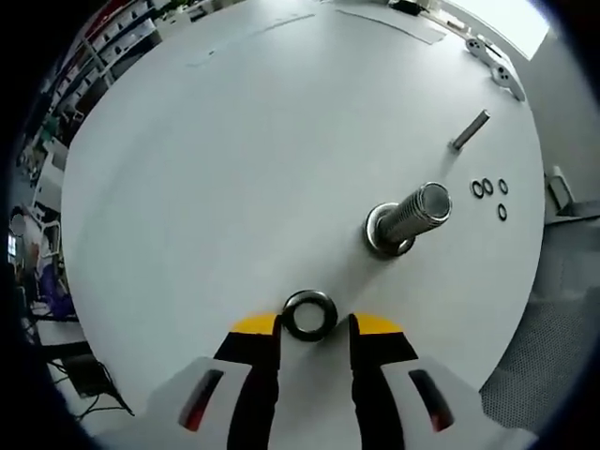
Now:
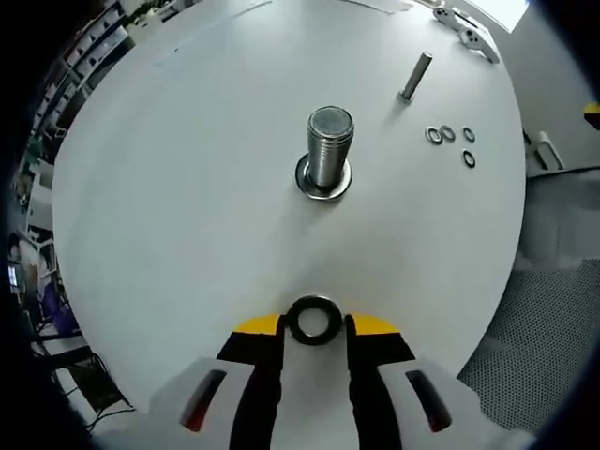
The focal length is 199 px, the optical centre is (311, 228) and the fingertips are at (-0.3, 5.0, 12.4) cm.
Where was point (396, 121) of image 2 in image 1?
[447, 171]
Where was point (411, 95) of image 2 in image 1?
[461, 145]
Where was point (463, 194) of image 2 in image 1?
[494, 246]
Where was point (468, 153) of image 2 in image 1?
[502, 206]
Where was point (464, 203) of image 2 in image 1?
[494, 254]
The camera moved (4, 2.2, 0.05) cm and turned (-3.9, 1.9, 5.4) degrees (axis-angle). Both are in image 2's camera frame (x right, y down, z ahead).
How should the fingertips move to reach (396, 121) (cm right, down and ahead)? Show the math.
Same point in image 1: (447, 171)
Lens distortion: too large to triangulate
Estimated depth ≈ 14.5 cm
Right of the camera ≈ 7.4 cm
Down from the camera ≈ -9.4 cm
Offset = (right, down, depth) − fingertips = (7.4, -9.4, 14.5) − (-0.3, 5.0, 12.4) = (7.7, -14.4, 2.1) cm
Between the fingers? no
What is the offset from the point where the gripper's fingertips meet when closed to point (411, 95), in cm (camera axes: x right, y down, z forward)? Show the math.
Same point in image 1: (461, 145)
Lens distortion: too large to triangulate
Estimated depth ≈ 13.8 cm
Right of the camera ≈ 9.3 cm
Down from the camera ≈ -12.5 cm
Offset = (right, down, depth) − fingertips = (9.3, -12.5, 13.8) − (-0.3, 5.0, 12.4) = (9.6, -17.5, 1.4) cm
Between the fingers? no
